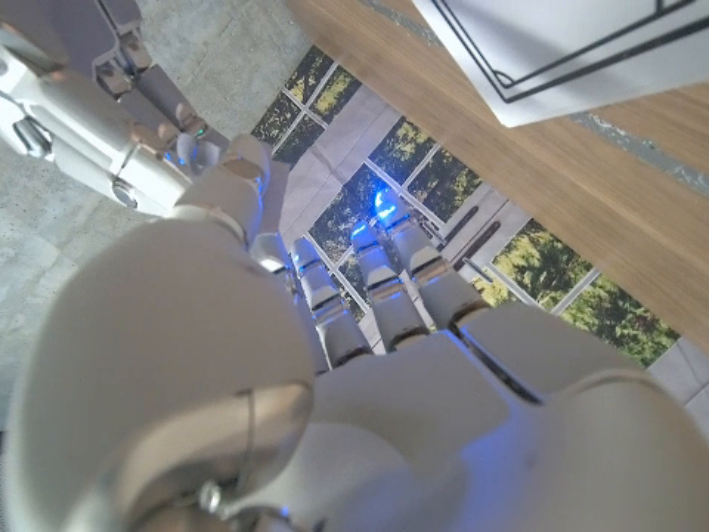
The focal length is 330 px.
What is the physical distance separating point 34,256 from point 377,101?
2.966ft

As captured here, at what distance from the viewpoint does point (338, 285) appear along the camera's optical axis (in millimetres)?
663

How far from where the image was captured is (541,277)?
507 millimetres

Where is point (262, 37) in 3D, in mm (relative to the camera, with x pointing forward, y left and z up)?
(812, 226, 510)

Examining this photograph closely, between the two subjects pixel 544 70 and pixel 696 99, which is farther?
pixel 696 99

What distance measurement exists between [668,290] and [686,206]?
0.498 ft

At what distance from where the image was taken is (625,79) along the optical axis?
0.13 metres

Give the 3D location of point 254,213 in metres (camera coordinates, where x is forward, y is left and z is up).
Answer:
(0.101, 0.030, 0.015)

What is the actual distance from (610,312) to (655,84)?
1.434 ft

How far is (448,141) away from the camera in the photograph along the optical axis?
58.8 cm

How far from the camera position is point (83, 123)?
0.407 feet

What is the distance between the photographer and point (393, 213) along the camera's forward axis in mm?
164

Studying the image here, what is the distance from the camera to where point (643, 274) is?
15.31 inches

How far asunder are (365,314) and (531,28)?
0.51 m

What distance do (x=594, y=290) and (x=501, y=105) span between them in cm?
38.8

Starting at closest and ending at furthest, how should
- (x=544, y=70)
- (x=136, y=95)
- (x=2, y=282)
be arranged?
(x=544, y=70)
(x=136, y=95)
(x=2, y=282)

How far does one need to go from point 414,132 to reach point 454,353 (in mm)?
669

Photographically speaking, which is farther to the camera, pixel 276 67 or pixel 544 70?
pixel 276 67

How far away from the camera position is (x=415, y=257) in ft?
0.45

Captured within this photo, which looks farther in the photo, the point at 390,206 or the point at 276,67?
the point at 276,67

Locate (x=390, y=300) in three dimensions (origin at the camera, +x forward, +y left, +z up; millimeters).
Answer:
(133, -14, -13)

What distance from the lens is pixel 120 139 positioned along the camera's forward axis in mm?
130

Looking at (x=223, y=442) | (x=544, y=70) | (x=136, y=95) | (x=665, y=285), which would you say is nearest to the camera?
(x=223, y=442)
